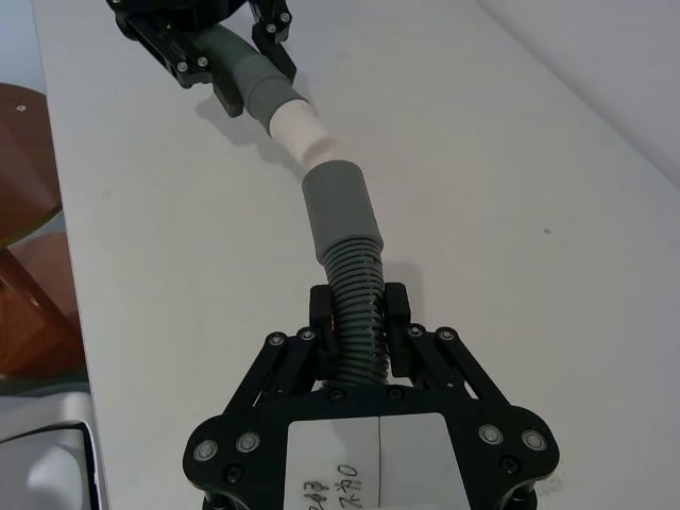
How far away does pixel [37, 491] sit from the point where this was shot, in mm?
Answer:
423 mm
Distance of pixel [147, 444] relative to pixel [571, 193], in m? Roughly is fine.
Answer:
0.33 m
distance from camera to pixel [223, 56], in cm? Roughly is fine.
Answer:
20 cm
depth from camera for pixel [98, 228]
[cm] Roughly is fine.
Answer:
28 cm
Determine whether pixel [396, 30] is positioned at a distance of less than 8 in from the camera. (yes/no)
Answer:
no
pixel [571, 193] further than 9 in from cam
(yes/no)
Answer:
yes
